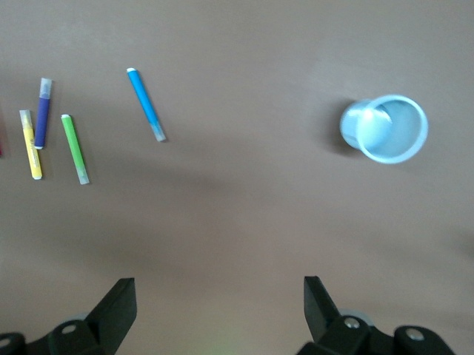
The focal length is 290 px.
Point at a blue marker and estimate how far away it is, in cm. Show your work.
Position in the image: (134, 75)
Edge pixels: (130, 68), (162, 141)
Size in the image = sqrt((162 - 130)^2 + (141 - 68)^2) = 80 px
True size: about 13.4 cm
Depth = focal length * true size / size in the image = 290 * 13.4 / 80 = 48.6 cm
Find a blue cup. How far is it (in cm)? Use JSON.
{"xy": [386, 126], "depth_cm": 45.8}
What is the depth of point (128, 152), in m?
0.532
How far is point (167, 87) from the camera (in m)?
0.497
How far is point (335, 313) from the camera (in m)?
0.113
